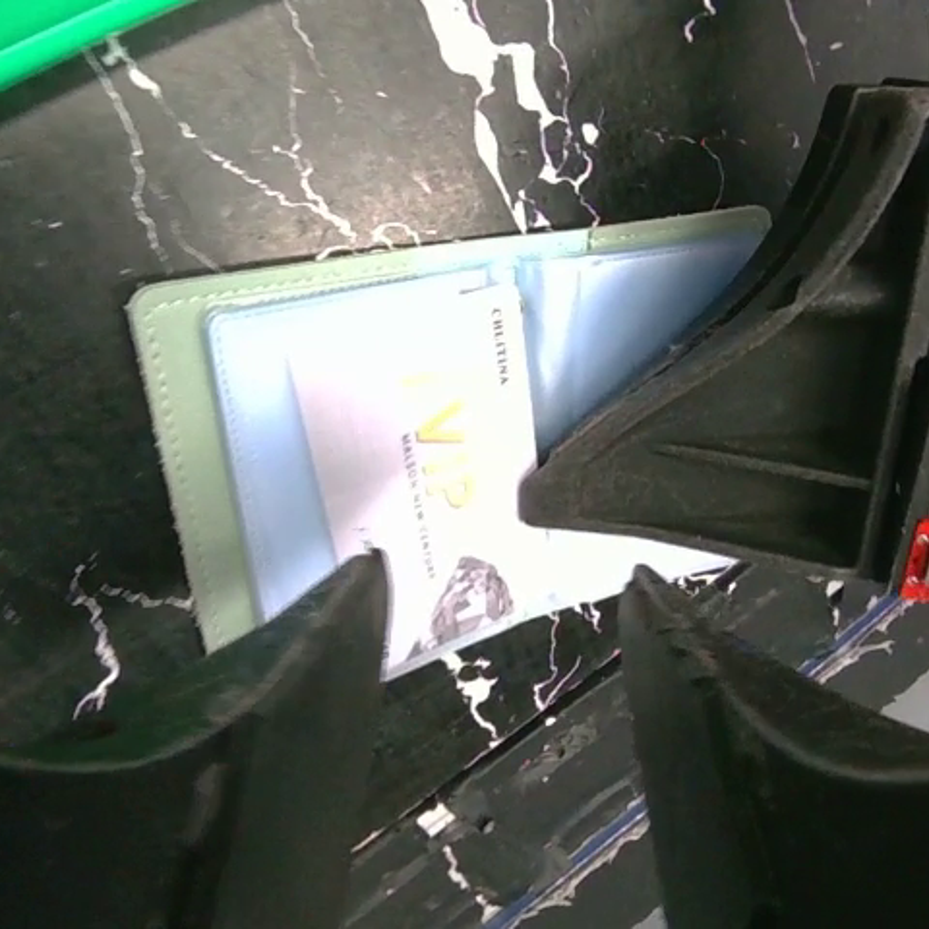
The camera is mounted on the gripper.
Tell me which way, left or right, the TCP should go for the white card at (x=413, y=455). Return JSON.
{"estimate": "left"}
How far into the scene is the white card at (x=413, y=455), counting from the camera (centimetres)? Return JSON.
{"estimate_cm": 19.1}
